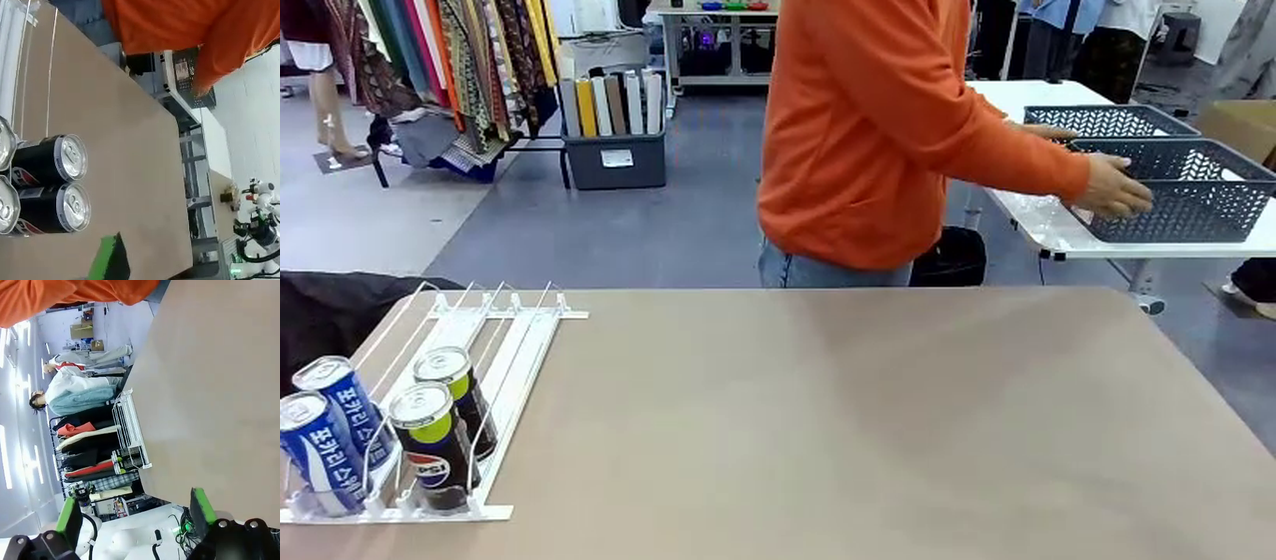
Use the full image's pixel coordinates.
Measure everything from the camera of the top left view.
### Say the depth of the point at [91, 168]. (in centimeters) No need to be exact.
71 centimeters

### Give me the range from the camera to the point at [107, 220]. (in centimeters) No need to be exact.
72 centimeters

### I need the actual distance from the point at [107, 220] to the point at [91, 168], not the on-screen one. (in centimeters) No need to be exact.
12 centimeters

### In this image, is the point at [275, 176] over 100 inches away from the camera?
yes

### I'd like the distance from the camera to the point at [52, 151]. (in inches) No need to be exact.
15 inches

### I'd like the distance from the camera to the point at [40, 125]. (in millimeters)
576 millimeters

